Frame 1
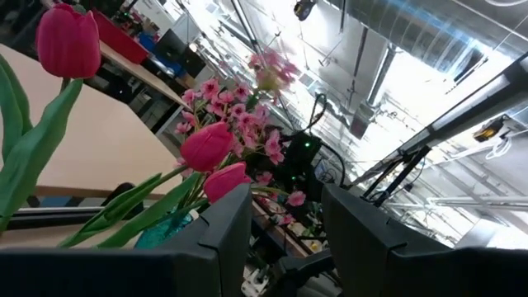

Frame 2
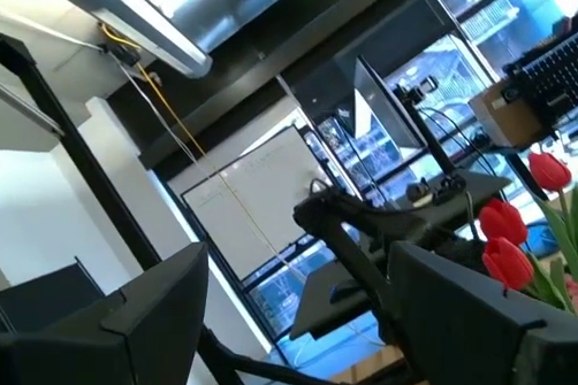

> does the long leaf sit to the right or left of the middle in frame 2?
right
